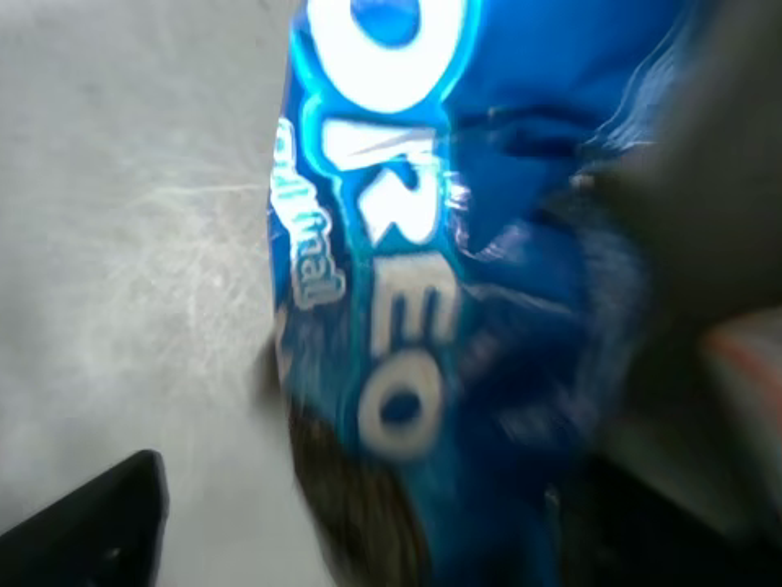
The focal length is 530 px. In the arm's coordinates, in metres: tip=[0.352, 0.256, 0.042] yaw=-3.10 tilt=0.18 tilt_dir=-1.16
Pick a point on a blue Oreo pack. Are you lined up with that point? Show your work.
Blue Oreo pack: at (460, 282)
Where the gripper would land: (359, 482)
Offset right in the picture ~ 0.015 m
Offset up in the picture ~ 0.040 m
Picture right, in the arm's axes = (cos(yaw), sin(yaw)) = (cos(-3.10), sin(-3.10)) = (-0.999, -0.042)
Picture up, in the arm's axes = (-sin(yaw), cos(yaw)) = (0.042, -0.999)
Move = offset right * picture right + offset up * picture up = 0.015 * (-0.999, -0.042) + 0.040 * (0.042, -0.999) = (-0.013, -0.041) m
New position = tip + move = (0.352, 0.256) + (-0.013, -0.041) = (0.339, 0.215) m
Distance to move = sqrt((-0.013)**2 + (-0.041)**2) = 0.043 m
Lined up (within 0.02 m)? 0.043 >= 0.02, so no
